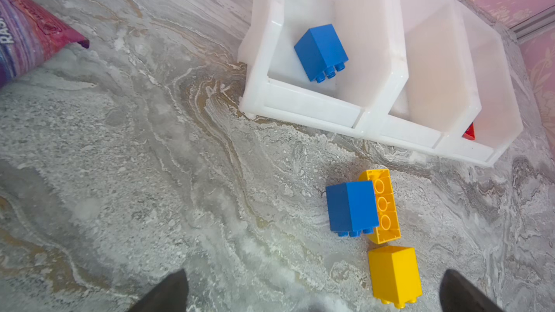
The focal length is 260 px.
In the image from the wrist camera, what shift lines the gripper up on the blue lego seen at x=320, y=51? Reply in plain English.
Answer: 1 cm to the right and 4 cm up to line up with the blue lego seen at x=320, y=51.
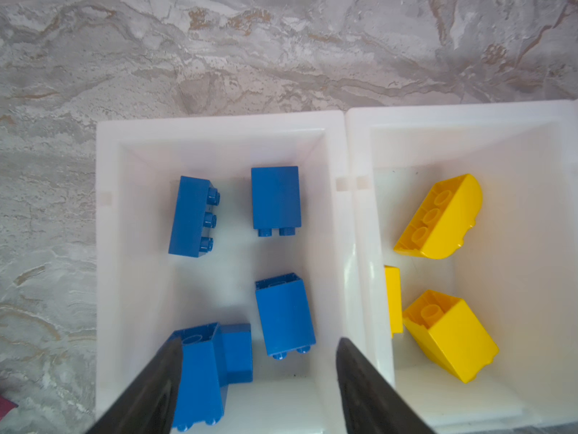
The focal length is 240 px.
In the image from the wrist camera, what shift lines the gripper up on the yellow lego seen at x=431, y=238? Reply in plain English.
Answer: 12 cm to the right and 0 cm up to line up with the yellow lego seen at x=431, y=238.
